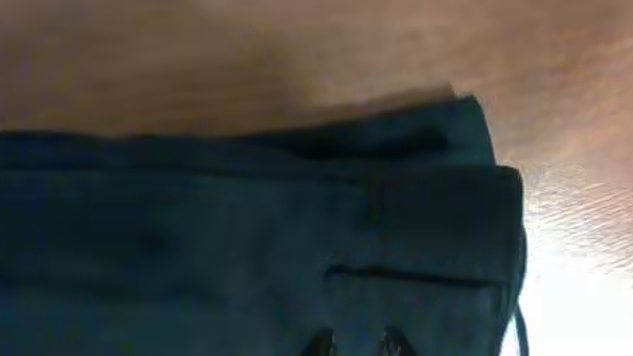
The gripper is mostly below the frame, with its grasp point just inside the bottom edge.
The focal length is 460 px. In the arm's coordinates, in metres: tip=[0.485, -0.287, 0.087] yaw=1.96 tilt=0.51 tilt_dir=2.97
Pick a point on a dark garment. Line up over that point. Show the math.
Dark garment: pixel (138, 265)
Spot straight below the gripper: (293, 265)
Offset right in the image ≈ -0.057 m
Offset up in the image ≈ 0.003 m
Image right, in the arm's axes = (cos(yaw), sin(yaw)) = (cos(1.96), sin(1.96)) = (-0.379, 0.925)
Image up, in the arm's axes = (-sin(yaw), cos(yaw)) = (-0.925, -0.379)
Move = offset right × image right + offset up × image up = -0.057 × (-0.379, 0.925) + 0.003 × (-0.925, -0.379) = (0.019, -0.054) m
Target = tip + move = (0.485, -0.287) + (0.019, -0.054) = (0.504, -0.341) m
Distance to move = √(0.019² + (-0.054)²) = 0.057 m
Lined up already (within 0.02 m)? 0.057 ≥ 0.02, so no
